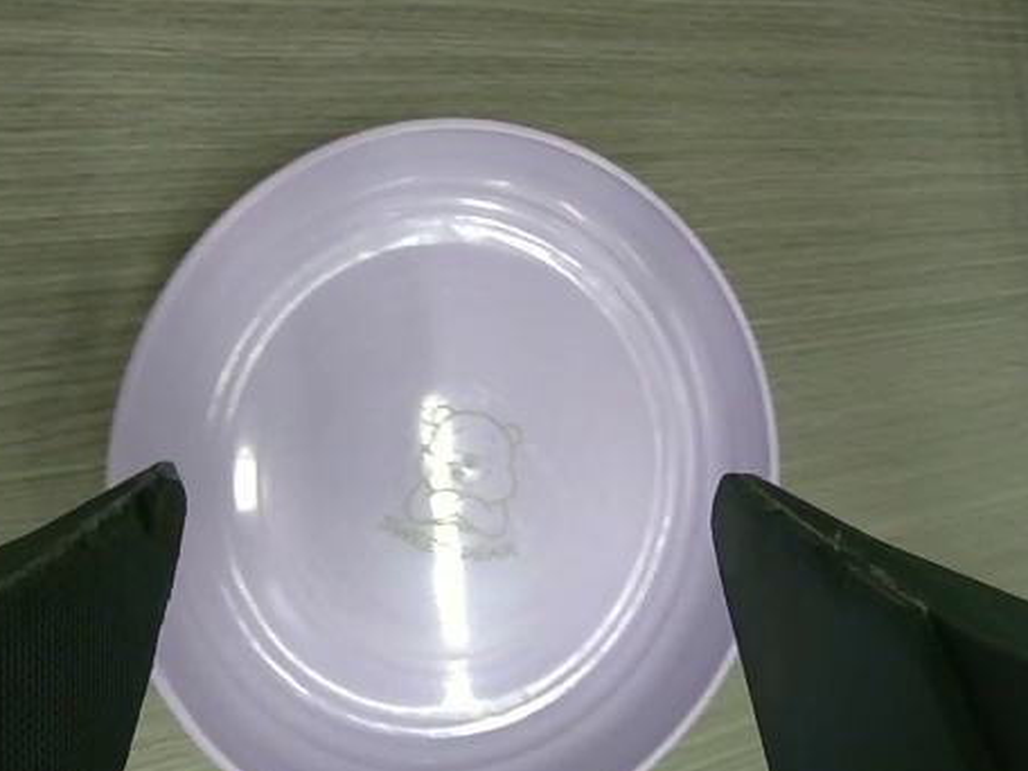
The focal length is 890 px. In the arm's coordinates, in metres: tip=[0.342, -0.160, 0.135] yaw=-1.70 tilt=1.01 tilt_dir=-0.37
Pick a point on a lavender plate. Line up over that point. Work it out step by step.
Lavender plate: pixel (449, 328)
Spot straight below the gripper: (318, 471)
Gap right in the picture ~ 0.038 m
Gap up in the picture ~ 0.043 m
Picture right, in the arm's axes = (cos(yaw), sin(yaw)) = (cos(-1.70), sin(-1.70)) = (-0.129, -0.992)
Picture up, in the arm's axes = (-sin(yaw), cos(yaw)) = (0.992, -0.129)
Move = gap right * picture right + gap up * picture up = 0.038 * (-0.129, -0.992) + 0.043 * (0.992, -0.129) = (0.038, -0.043) m
New position = tip + move = (0.342, -0.160) + (0.038, -0.043) = (0.380, -0.203) m
Distance to move = sqrt(0.038**2 + (-0.043)**2) = 0.057 m
Lined up to begin with (within 0.02 m)? 0.057 >= 0.02, so no
